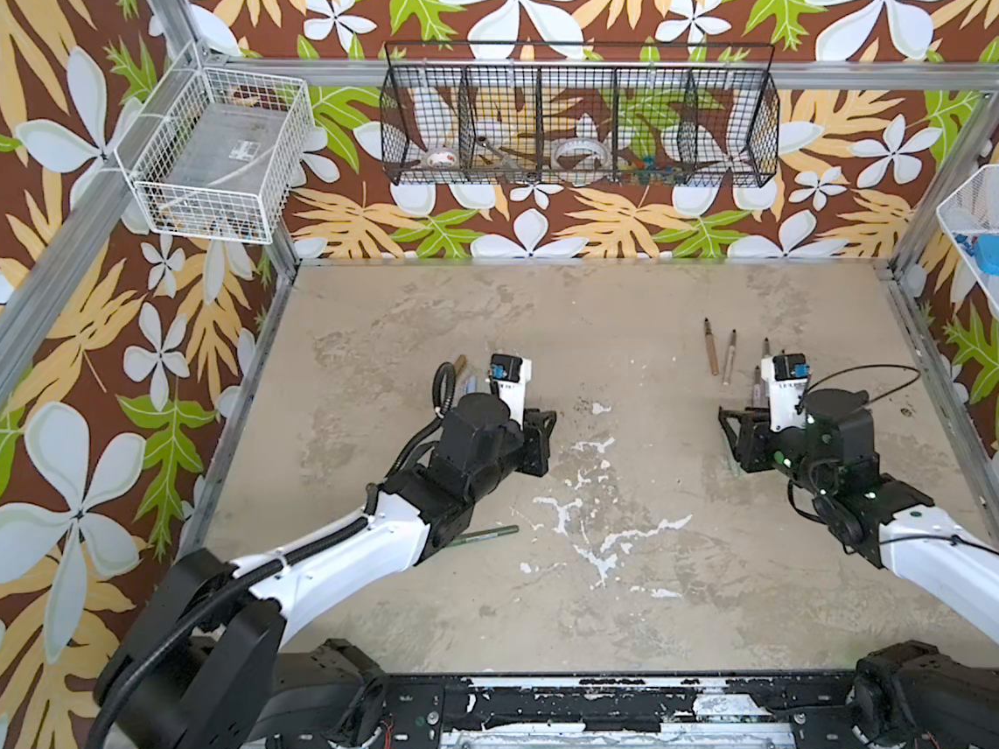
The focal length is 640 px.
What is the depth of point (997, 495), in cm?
98.0
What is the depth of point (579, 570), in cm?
87.0
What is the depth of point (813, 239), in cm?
122.7
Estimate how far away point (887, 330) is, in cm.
115.8
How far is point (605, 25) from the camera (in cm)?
90.4
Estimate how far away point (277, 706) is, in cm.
52.1
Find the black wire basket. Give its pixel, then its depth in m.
(469, 114), 0.979 m
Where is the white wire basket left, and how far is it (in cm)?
(217, 153), 86.9 cm
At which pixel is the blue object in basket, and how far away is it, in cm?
(996, 255), 87.2 cm
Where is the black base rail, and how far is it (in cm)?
(799, 717), 75.2 cm
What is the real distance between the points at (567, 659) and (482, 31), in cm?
85.2
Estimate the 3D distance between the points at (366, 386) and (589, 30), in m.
0.647
